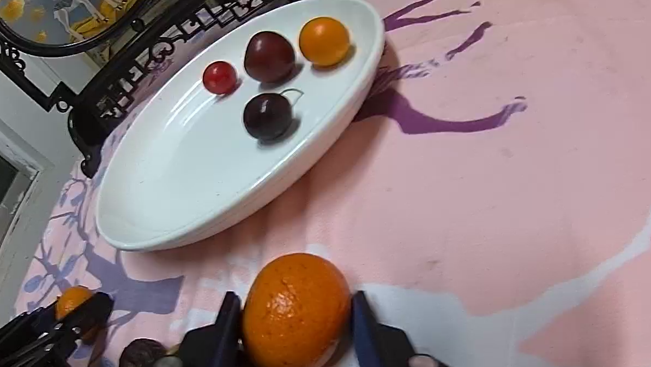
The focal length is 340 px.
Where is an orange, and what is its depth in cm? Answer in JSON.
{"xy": [296, 313], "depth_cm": 10.5}
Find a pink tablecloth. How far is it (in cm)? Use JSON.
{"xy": [547, 166], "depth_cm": 10.8}
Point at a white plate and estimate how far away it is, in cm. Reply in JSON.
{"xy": [170, 188], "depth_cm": 24.5}
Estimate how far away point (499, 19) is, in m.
0.163
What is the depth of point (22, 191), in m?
1.033
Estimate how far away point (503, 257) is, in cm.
10.4
